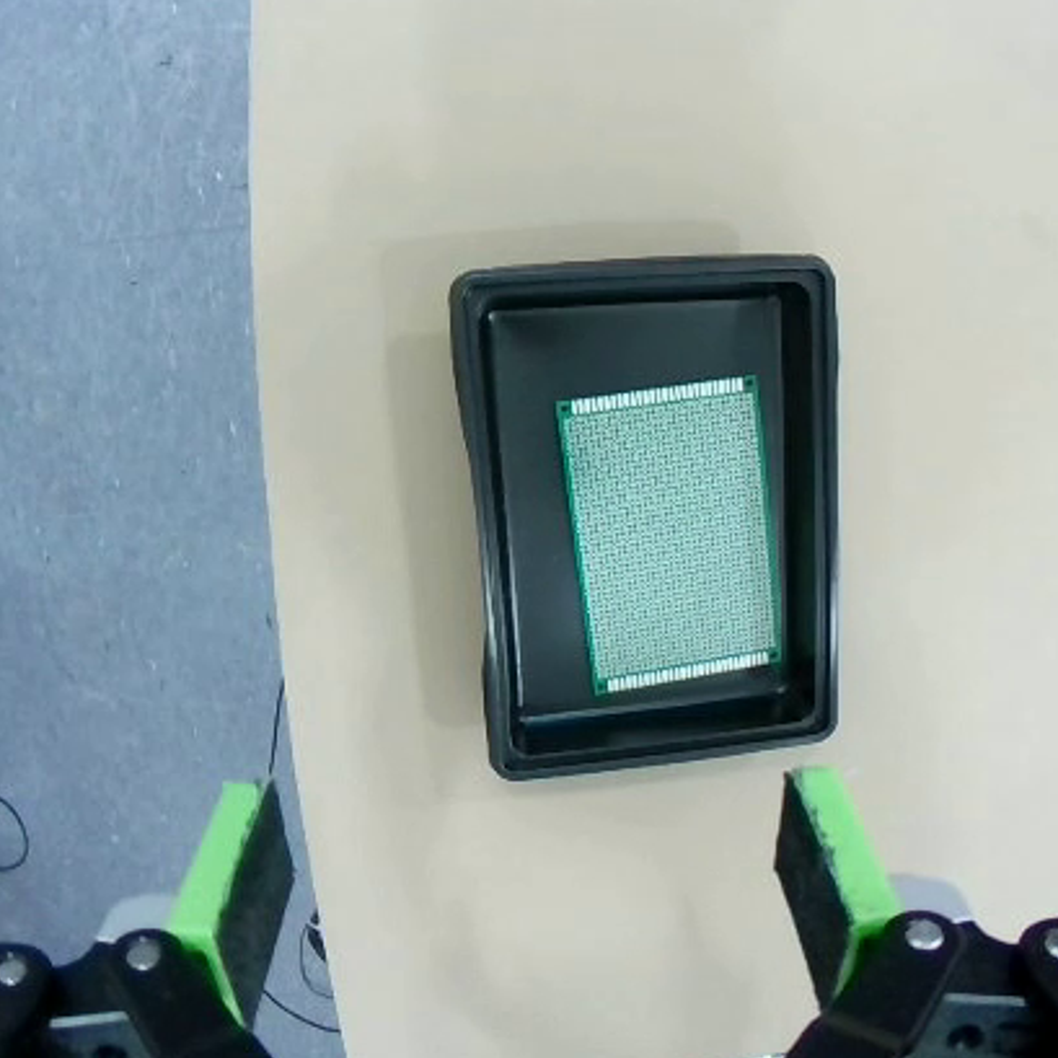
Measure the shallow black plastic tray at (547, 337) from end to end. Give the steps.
Physical size ≈ 18.7 cm
Endpoints: (639, 262), (670, 758)
Size in pixels = sqrt((670 - 639)^2 + (758 - 262)^2) = 497 px
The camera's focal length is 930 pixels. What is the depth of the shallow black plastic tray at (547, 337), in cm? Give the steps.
Distance from the camera = focal length * physical size / size in pixels = 930 * 18.7 / 497 = 35.0 cm
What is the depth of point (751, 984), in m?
0.410
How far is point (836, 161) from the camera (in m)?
0.346
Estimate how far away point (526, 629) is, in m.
0.362
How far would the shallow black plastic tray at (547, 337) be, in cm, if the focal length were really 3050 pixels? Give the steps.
Distance from the camera = focal length * physical size / size in pixels = 3050 * 18.7 / 497 = 114.8 cm
